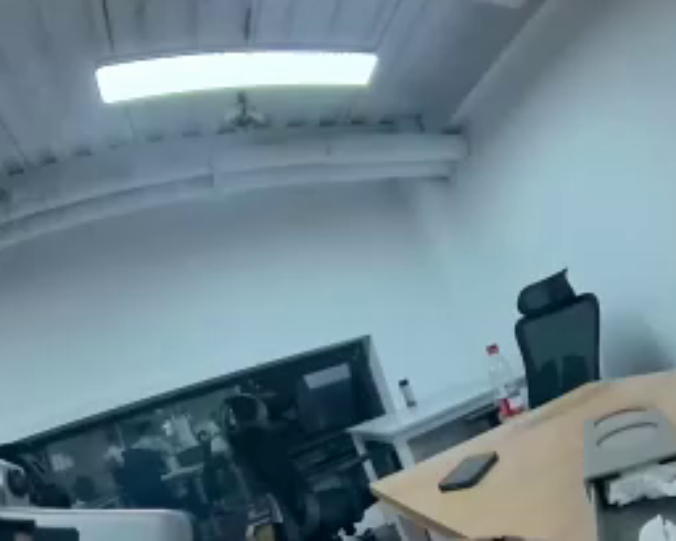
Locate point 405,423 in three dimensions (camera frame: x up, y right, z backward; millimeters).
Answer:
(-792, 317, -1978)

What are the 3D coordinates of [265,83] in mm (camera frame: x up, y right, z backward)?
(839, -358, -1880)

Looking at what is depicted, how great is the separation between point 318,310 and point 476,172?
1.486 metres

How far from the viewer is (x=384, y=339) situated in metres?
2.933

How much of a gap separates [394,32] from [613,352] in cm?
235.7

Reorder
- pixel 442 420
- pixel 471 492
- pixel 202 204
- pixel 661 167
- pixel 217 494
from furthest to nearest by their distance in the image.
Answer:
pixel 202 204 → pixel 217 494 → pixel 442 420 → pixel 661 167 → pixel 471 492

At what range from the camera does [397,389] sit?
283.3cm

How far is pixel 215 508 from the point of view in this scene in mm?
2546

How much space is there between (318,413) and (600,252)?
7.091 ft

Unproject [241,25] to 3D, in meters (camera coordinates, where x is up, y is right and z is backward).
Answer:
(1.329, -0.594, -2.213)

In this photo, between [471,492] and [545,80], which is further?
[545,80]

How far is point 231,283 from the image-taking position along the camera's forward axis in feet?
9.476

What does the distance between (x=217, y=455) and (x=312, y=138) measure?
2.110 metres

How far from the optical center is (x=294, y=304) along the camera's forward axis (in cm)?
291.5

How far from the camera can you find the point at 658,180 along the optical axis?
141.7cm

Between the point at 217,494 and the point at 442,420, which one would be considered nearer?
the point at 442,420

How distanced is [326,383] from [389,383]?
0.456m

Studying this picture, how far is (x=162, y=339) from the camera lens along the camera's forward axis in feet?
8.920

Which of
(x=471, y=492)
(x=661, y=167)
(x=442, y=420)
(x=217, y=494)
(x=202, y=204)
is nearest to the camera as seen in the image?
(x=471, y=492)

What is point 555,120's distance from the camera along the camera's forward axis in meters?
1.981

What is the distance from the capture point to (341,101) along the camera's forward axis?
3.018 m

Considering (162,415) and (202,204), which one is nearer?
(162,415)

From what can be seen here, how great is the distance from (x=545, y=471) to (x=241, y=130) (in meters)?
3.018
